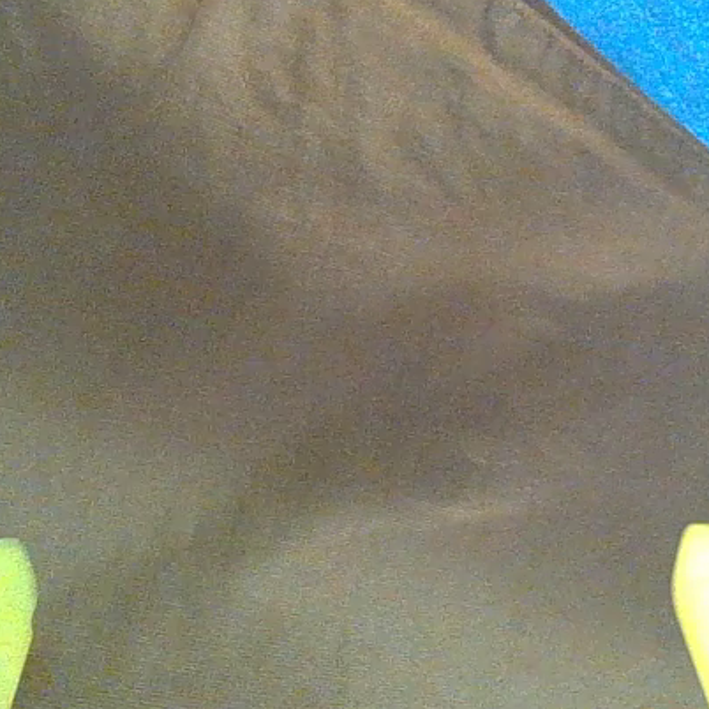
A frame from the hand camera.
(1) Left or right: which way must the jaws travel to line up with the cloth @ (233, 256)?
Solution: Relative to the gripper, the cloth @ (233, 256) is on the left.
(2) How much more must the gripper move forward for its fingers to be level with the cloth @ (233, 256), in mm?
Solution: Counting only the direction the gripper points, the cloth @ (233, 256) is ahead of the jaw tips by 80 mm.
